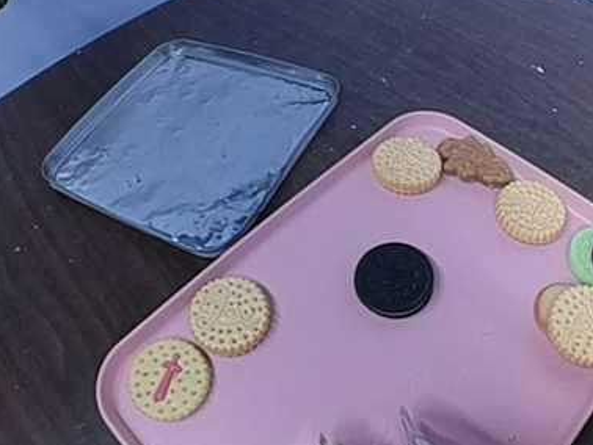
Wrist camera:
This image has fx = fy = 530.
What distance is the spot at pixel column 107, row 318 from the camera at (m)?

Around 0.317m.

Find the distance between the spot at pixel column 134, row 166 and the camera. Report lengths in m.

Somewhere near 0.390m.

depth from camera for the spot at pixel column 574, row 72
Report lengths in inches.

The camera is 16.4in from the spot at pixel column 574, row 72.

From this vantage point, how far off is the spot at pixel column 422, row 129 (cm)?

It's 37.9cm away.

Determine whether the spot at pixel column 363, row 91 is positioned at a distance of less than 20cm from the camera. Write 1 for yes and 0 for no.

0

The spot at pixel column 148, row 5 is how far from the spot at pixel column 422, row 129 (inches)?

The distance is about 15.6in.

